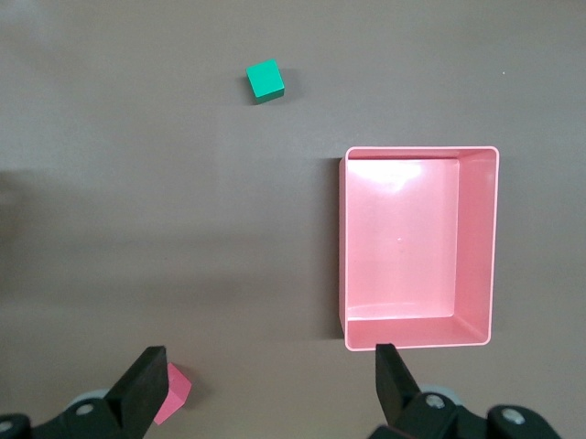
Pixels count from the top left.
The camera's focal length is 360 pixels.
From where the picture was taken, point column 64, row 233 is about 61.5 cm away.
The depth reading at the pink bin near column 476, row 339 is 58.2 cm.
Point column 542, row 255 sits 66.9 cm from the camera.
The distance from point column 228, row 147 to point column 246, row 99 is 8.9 cm.
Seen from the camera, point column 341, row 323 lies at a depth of 59.9 cm.
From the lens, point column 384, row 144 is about 63.1 cm away.
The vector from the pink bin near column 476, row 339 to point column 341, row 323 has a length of 22.3 cm.
